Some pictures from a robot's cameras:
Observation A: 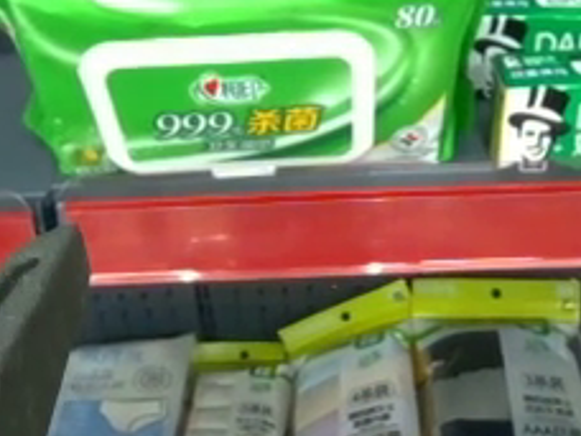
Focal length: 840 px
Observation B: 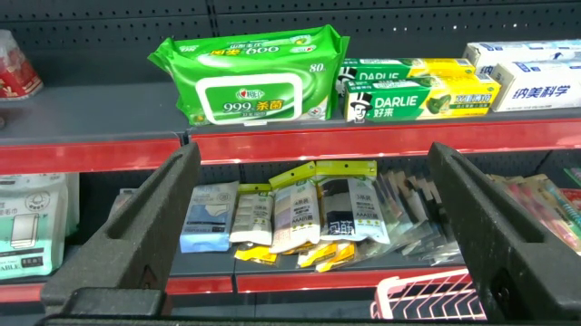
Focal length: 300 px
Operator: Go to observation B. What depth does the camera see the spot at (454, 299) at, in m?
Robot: approx. 0.812 metres
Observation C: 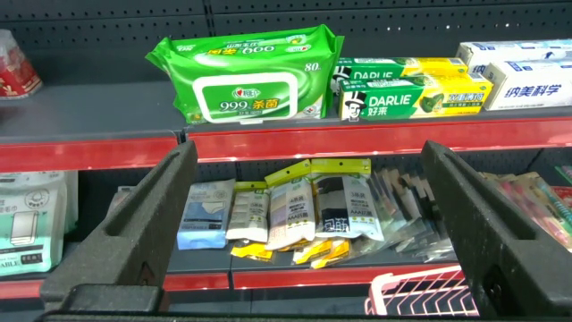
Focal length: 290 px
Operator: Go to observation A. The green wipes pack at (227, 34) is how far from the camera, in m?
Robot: approx. 0.329 metres
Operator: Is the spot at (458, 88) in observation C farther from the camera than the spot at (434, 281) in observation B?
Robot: no
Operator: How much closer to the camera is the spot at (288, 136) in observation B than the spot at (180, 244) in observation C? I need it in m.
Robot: 0.331 metres
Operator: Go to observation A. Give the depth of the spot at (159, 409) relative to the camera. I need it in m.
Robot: approx. 0.769 metres
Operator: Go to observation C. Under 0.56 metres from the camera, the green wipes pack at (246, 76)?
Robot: yes
